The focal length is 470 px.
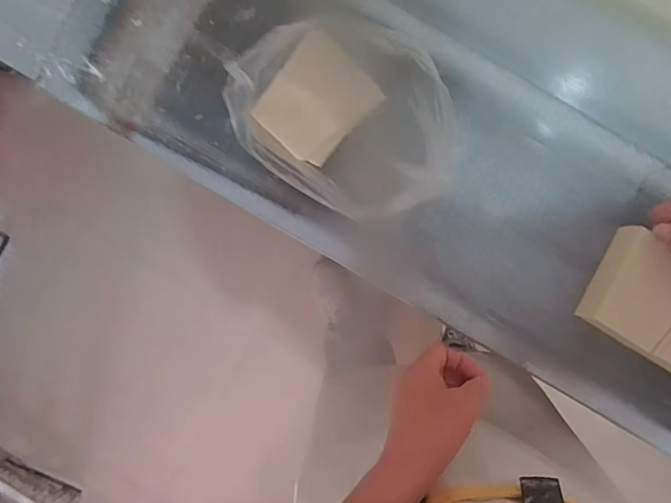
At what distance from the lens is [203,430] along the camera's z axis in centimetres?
168.7

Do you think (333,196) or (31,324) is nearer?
(333,196)

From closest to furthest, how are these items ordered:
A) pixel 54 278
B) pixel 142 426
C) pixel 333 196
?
pixel 333 196, pixel 54 278, pixel 142 426

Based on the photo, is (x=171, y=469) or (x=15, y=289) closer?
(x=15, y=289)

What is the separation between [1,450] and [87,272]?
0.633 m

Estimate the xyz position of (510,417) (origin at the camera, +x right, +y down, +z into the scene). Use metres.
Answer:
(0.245, 0.232, 0.638)

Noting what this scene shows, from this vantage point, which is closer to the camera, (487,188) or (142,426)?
(487,188)

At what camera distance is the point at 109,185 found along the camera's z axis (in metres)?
1.440

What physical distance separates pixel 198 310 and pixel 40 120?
28.66 inches

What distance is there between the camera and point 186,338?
1.652 metres

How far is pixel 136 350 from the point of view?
5.257 feet

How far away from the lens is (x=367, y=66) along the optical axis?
18.40 inches

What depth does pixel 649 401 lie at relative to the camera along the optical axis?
50.0cm

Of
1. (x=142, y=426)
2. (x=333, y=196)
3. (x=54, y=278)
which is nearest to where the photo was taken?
(x=333, y=196)

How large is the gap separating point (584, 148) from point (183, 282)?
1.382m

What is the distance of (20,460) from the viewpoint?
1.521 m

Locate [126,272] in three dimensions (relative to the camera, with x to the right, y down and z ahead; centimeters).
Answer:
(-66.8, 6.9, 153.9)

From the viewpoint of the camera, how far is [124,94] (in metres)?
0.523

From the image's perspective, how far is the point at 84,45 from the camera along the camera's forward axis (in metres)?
0.527

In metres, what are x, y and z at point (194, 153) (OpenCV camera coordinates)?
(-0.153, -0.108, 0.521)

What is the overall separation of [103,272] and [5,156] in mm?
426

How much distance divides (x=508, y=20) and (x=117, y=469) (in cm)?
173.1

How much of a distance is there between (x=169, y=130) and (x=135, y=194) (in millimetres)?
1040
